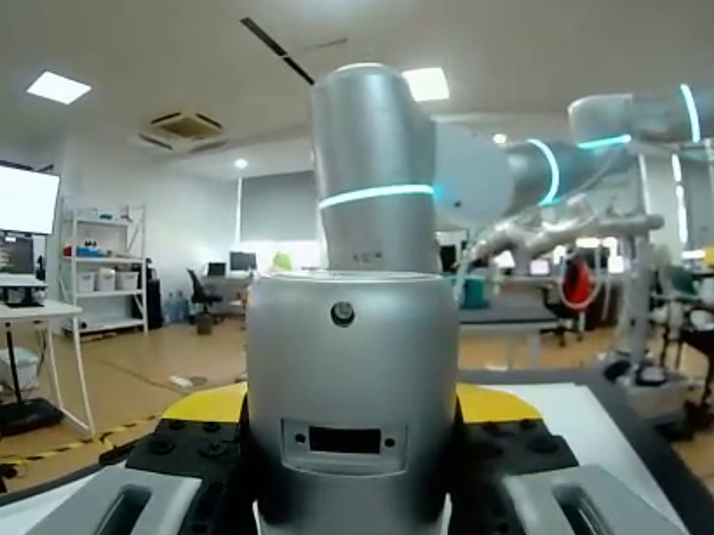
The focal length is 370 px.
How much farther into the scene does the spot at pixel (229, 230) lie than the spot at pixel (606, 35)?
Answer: 4.42 m
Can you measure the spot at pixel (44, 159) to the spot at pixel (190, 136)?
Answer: 2.35 m
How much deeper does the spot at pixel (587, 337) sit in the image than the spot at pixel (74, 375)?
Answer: 1.44 m
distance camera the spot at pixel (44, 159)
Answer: 3.64 m
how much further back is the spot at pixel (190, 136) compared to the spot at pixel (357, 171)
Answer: 3.94 m
